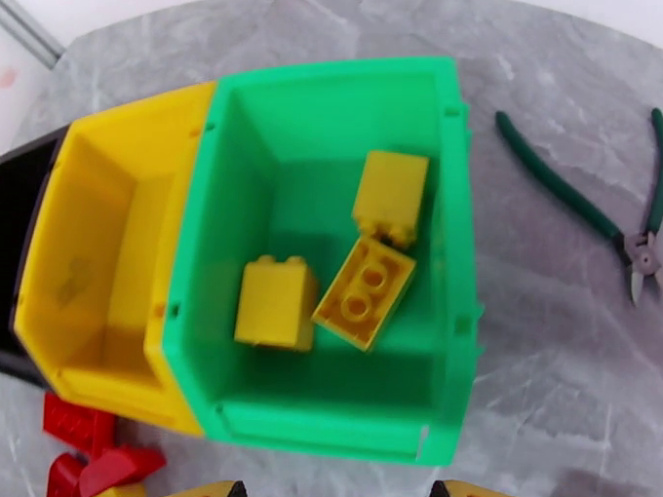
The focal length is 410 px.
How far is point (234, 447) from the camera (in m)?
0.22
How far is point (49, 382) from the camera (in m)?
0.21
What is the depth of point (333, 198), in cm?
23.8
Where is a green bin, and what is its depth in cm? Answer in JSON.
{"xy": [290, 135], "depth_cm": 22.3}
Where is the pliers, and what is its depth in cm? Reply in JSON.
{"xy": [634, 248], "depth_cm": 18.3}
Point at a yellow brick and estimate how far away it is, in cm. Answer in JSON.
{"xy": [279, 294], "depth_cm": 19.7}
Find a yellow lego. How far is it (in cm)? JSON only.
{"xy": [387, 206], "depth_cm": 19.7}
